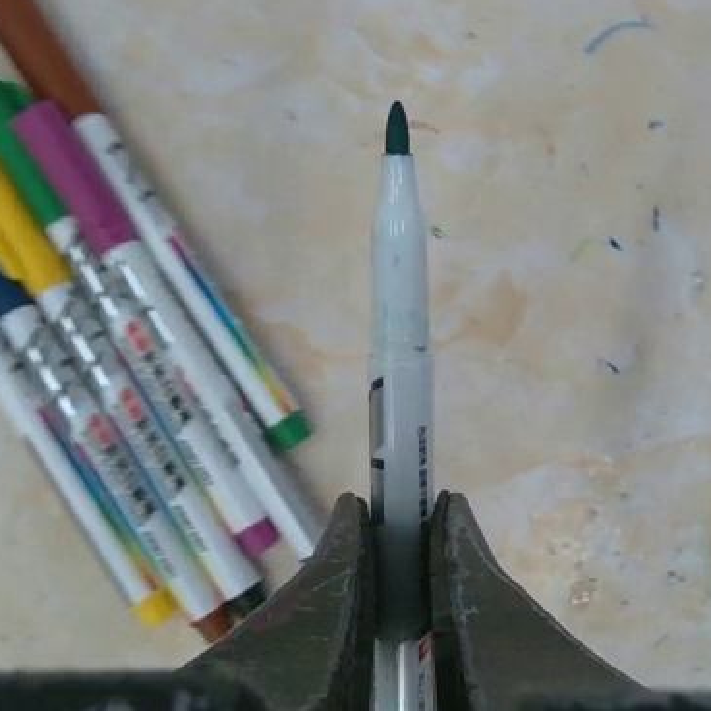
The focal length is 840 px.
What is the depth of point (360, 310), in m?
0.227
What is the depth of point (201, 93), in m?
0.224
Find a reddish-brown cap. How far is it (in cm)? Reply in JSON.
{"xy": [16, 22], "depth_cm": 21.0}
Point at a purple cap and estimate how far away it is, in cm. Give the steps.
Position in the image: (51, 140)
Edges: (29, 108), (118, 244)
Size in the image = √((118 - 29)² + (244 - 108)²) = 163 px
True size ≈ 4.0 cm
Distance from the camera = focal length · true size / size in the image = 840 · 4.0 / 163 = 20.6 cm
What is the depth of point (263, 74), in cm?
22.5
